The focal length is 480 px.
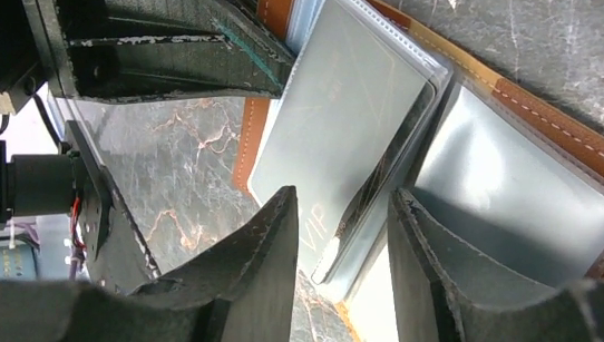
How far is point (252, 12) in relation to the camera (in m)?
0.166

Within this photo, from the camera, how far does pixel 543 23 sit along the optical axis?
0.113 meters

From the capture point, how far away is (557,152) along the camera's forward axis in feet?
0.347

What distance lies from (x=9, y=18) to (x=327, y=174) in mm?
109

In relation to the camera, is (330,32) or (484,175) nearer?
(484,175)

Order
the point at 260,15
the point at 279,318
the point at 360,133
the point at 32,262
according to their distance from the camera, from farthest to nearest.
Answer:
the point at 32,262, the point at 260,15, the point at 360,133, the point at 279,318

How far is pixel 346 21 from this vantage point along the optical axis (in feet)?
0.489

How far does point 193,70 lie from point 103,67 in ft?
0.102

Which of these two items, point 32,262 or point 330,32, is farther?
point 32,262

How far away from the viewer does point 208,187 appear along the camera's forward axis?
283 mm

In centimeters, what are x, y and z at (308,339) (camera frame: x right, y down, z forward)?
(0.3, 6.9, 20.3)

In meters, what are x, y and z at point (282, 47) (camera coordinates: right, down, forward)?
(-0.006, -0.044, 0.169)

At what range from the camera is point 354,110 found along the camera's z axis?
0.489 ft

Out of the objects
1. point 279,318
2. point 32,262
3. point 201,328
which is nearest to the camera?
point 201,328

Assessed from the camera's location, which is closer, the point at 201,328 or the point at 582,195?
the point at 201,328

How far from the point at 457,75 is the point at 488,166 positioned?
0.089 feet

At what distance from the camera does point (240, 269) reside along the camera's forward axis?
85 mm

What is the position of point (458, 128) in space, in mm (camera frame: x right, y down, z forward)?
(42, -11, 124)

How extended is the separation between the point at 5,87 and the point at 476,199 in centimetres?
14.2

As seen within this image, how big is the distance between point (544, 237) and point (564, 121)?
2.8 cm

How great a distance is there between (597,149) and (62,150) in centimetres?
57.7

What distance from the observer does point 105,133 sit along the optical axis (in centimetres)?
48.0

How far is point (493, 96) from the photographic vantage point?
121 millimetres
